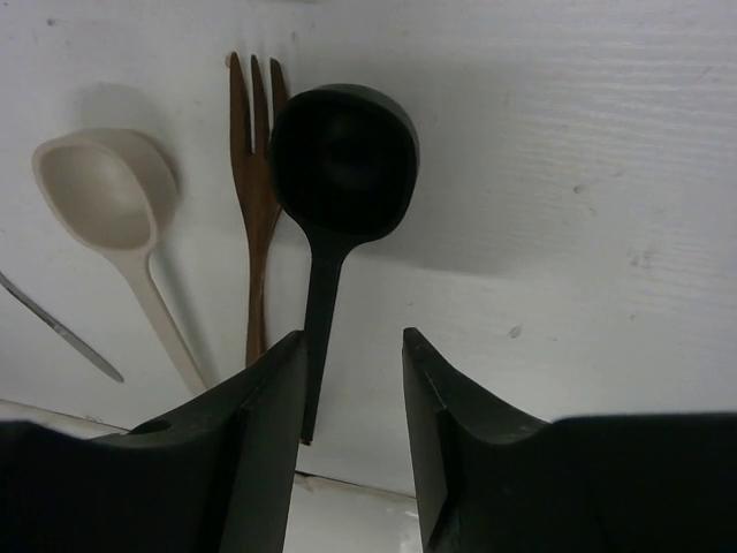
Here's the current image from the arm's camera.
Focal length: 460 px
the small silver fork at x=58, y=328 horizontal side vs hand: left
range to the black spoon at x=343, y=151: 14.8 centimeters
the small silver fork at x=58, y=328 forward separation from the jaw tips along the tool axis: 5.5 centimeters
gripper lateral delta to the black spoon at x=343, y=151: left: 0.3 centimeters
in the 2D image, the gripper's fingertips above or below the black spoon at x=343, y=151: below
